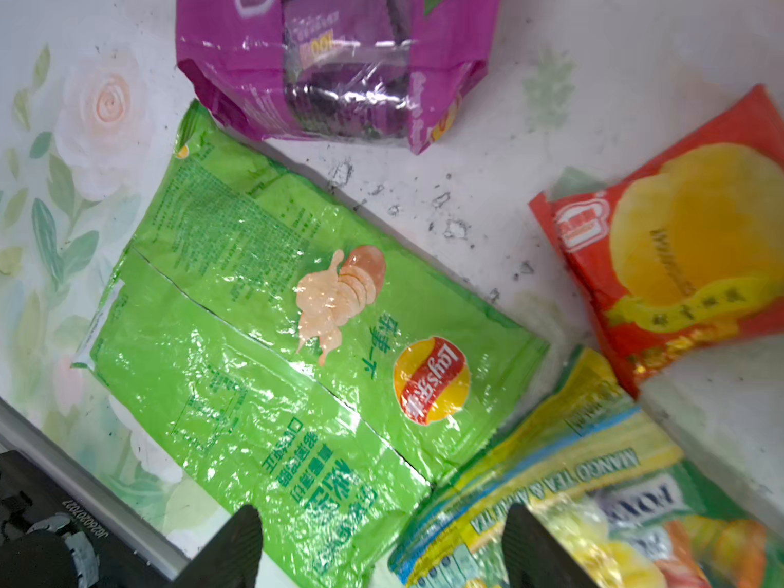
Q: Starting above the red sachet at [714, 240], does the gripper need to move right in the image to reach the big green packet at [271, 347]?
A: no
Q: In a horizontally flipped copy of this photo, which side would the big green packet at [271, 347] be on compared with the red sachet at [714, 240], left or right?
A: right
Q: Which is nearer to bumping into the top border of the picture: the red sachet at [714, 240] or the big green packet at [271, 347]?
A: the red sachet
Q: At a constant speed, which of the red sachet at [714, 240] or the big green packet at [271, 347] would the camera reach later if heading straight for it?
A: the big green packet
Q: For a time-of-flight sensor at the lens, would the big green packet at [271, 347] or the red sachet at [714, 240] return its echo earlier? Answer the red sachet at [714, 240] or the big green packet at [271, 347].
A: the red sachet
